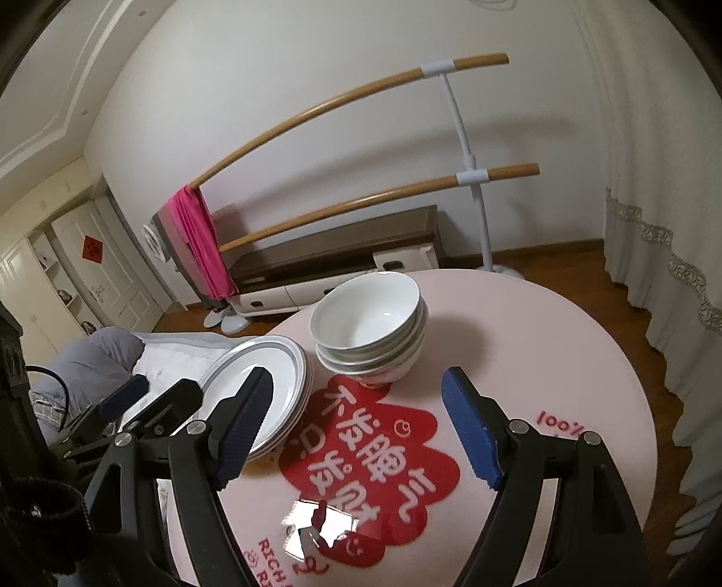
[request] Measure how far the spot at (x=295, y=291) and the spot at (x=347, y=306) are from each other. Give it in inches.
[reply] Around 52.0 in
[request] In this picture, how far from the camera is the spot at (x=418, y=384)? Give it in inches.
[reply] Around 11.4 in
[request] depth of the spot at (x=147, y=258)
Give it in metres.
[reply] Around 2.985 m
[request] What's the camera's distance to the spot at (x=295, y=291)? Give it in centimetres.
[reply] Around 161.5 cm
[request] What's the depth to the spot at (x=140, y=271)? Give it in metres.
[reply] Around 2.981 m
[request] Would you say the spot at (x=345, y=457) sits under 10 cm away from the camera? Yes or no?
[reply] No
